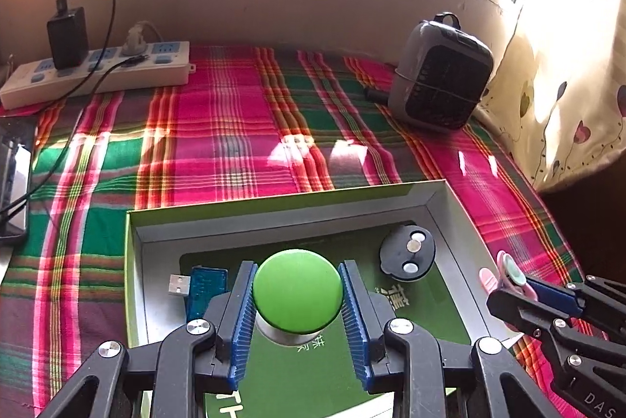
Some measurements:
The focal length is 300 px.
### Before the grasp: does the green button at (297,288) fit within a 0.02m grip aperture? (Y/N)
N.

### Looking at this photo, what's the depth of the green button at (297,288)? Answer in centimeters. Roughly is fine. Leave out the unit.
10

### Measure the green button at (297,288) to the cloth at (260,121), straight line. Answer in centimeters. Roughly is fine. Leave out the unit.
22

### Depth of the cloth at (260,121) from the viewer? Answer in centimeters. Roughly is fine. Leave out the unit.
29

